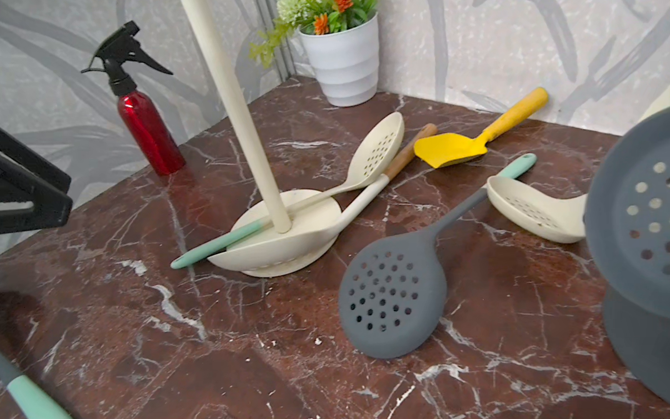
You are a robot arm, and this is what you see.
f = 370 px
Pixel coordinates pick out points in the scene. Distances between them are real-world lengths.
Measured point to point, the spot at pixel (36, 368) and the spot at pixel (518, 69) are 26 inches apart.
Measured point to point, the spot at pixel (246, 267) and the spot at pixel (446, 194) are 10 inches apart.
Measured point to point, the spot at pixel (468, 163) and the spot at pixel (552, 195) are 4 inches apart.
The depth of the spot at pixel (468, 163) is 19 inches.
